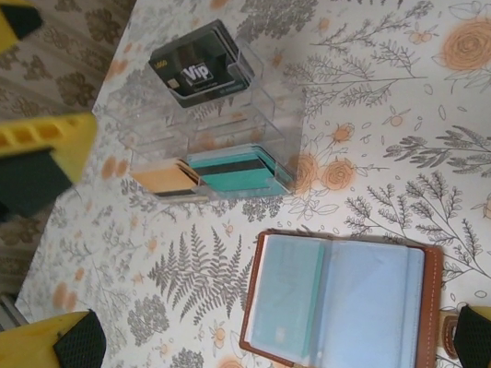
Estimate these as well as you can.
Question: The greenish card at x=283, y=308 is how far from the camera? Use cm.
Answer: 29.1 cm

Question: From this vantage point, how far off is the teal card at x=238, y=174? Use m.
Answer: 0.332 m

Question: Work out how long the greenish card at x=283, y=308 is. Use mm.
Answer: 93 mm

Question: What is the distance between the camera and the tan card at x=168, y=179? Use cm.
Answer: 38.0 cm

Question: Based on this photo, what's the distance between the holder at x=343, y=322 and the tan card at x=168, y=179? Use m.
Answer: 0.228 m

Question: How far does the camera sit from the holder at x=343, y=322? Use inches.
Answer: 10.3 in

